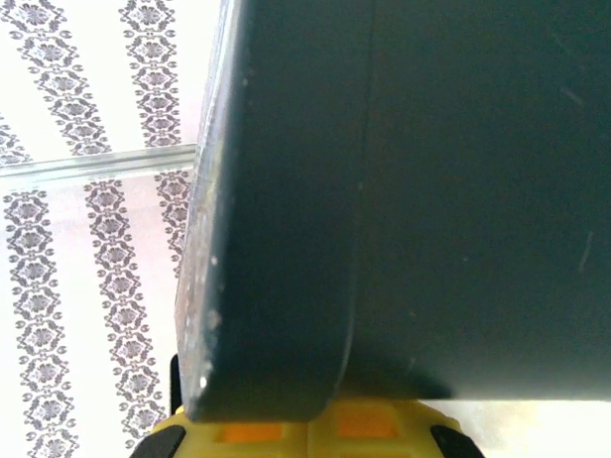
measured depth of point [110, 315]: 0.701 meters.
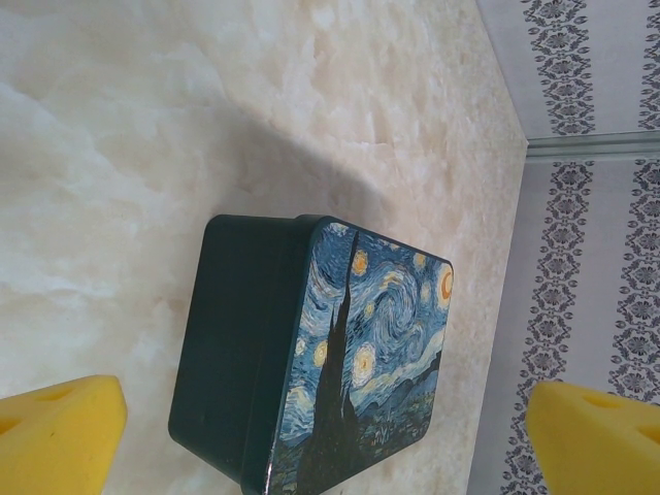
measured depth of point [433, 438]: 0.519 meters.
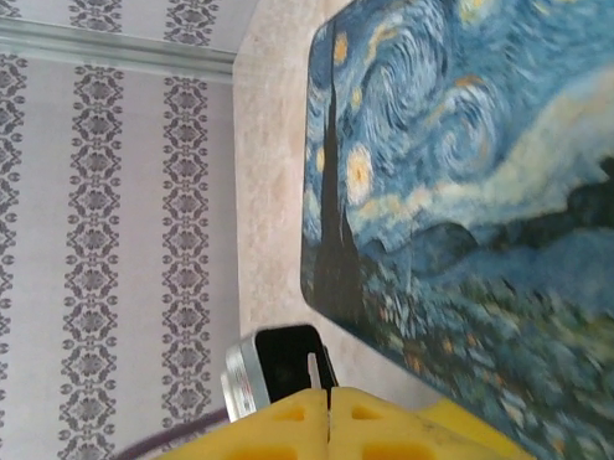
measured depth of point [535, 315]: 0.103 meters.
